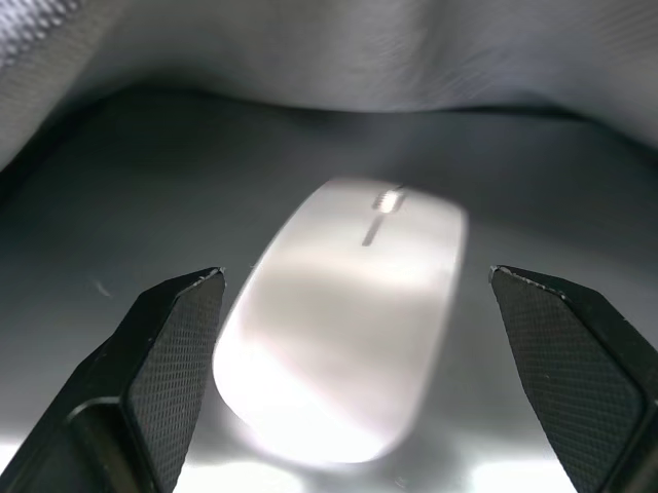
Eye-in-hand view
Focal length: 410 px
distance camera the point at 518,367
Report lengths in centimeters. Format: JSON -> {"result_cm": 8.9}
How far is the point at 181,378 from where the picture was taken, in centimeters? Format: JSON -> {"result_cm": 7.2}
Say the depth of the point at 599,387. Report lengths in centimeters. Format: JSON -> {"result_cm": 6.3}
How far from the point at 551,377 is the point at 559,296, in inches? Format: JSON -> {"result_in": 0.6}
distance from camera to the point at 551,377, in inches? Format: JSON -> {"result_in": 3.0}
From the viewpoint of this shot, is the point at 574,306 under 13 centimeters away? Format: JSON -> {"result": true}
